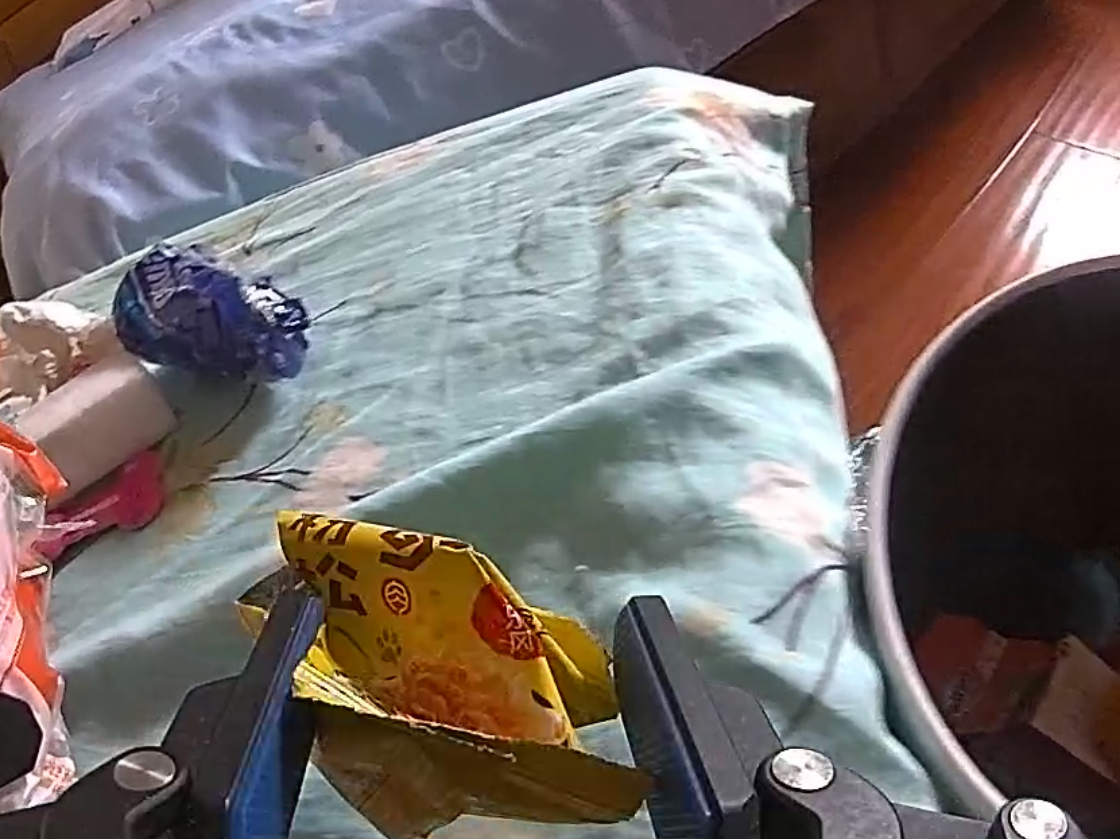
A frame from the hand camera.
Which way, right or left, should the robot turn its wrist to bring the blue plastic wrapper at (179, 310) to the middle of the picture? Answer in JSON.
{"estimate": "left"}

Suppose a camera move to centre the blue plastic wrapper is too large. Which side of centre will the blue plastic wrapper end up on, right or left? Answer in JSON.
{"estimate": "right"}

